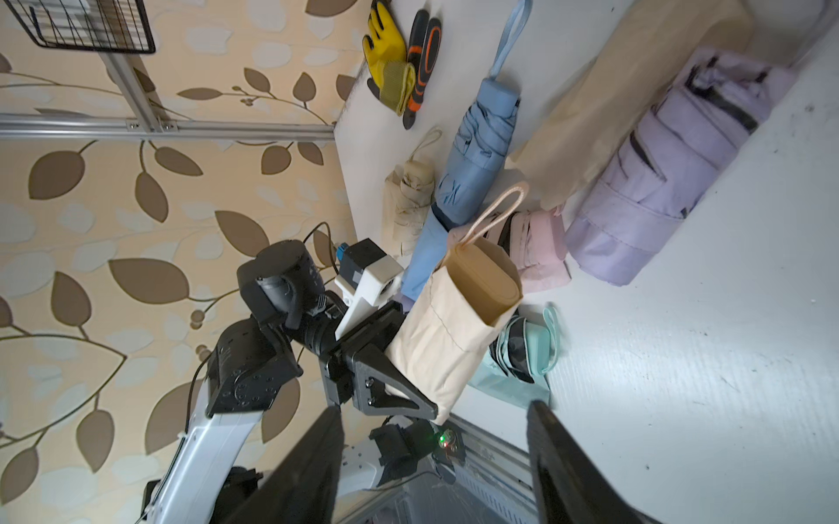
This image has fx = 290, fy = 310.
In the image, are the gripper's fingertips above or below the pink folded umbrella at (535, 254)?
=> Below.
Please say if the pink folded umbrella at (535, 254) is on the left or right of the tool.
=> Right.
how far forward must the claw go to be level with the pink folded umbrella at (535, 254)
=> Approx. 22.1 cm.
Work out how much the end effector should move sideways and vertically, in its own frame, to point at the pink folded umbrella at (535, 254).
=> Right 11.5 cm, down 5.1 cm.
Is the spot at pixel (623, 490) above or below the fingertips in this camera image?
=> Below.
